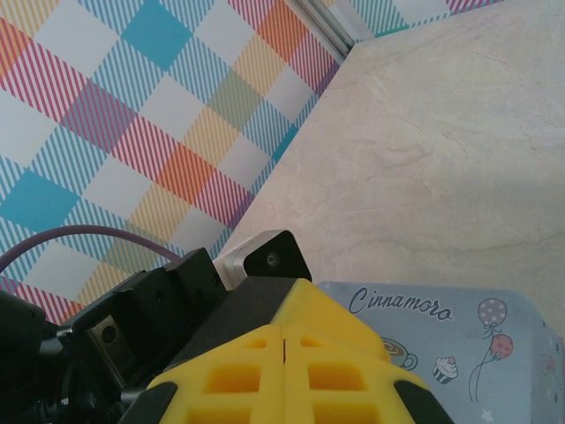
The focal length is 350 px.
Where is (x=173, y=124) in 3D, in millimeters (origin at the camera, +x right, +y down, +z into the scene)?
(-195, -166, 643)

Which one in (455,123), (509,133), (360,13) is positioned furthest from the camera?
(360,13)

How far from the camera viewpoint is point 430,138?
416mm

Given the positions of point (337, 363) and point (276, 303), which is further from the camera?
point (276, 303)

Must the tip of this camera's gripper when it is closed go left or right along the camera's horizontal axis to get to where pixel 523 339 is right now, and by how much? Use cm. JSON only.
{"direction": "right", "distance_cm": 13.0}

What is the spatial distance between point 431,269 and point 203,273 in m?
0.25

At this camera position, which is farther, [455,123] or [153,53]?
[153,53]

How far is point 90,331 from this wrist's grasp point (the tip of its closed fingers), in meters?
0.07

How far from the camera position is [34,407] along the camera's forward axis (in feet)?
0.51

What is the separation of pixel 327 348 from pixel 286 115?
714mm

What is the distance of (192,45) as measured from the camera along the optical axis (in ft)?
2.06

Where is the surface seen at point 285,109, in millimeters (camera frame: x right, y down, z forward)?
(16, -224, 744)

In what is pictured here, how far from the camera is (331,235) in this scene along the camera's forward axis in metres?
0.46

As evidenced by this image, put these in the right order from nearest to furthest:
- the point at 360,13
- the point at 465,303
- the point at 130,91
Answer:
the point at 465,303, the point at 130,91, the point at 360,13

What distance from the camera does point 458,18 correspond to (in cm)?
49.6

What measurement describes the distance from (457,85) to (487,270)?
25.3 cm

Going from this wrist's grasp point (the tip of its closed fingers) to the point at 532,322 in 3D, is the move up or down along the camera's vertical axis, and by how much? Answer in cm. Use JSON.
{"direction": "down", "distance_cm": 2.4}

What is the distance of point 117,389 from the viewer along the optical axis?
126 mm

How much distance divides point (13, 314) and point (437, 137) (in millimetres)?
421

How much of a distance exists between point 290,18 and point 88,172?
1.616 ft

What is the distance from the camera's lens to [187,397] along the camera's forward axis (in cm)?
6.0

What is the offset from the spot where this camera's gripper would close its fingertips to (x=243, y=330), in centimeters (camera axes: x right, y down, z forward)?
(-1.3, 0.4, 2.2)

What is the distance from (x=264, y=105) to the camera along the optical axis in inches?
28.31

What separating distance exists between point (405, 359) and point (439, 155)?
25.3 centimetres

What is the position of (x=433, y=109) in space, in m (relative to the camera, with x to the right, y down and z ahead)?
(0.197, -0.131, 0.436)

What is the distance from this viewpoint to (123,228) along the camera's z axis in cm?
64.1
